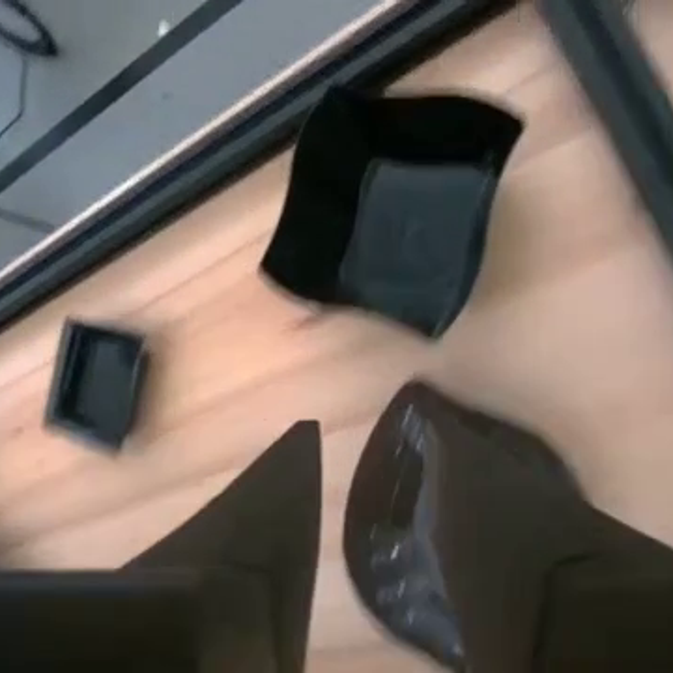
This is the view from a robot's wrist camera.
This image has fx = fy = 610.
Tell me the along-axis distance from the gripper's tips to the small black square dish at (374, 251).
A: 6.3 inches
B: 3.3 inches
A: 6.3 inches
